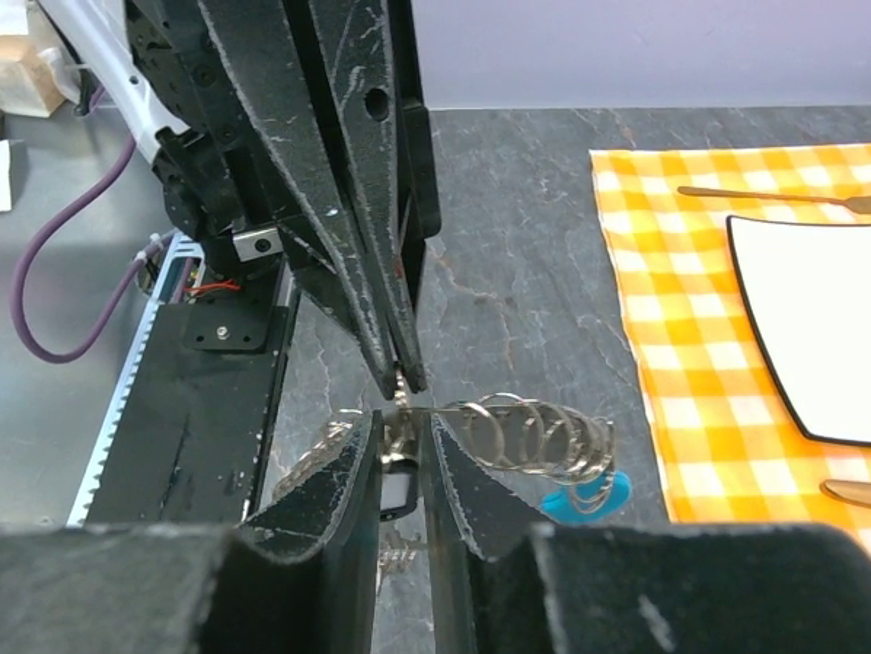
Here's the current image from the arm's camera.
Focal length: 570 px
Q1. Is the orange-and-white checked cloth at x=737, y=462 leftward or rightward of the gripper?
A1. right

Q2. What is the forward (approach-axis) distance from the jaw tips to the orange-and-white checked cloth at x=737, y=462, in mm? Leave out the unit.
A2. 115

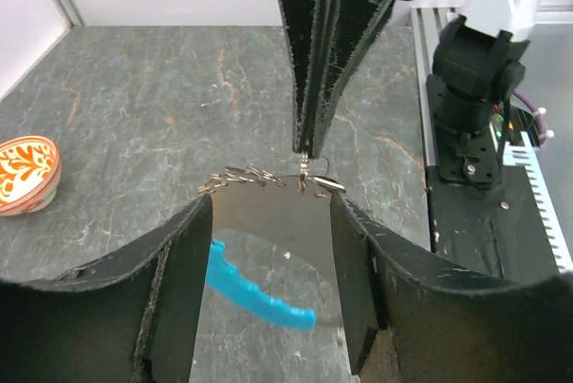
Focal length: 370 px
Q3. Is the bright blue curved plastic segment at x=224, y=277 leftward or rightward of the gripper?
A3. left

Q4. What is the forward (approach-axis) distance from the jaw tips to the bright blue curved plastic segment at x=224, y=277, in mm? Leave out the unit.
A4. 11

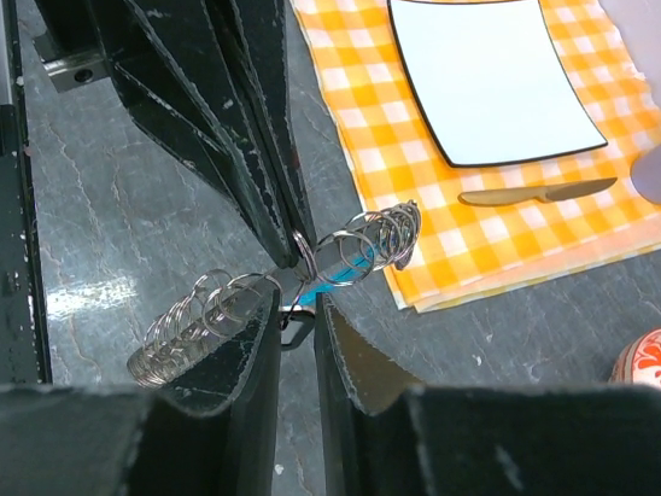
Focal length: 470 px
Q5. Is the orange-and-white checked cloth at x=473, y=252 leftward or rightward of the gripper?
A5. right

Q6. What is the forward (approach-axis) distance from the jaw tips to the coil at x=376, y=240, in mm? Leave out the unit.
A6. 26

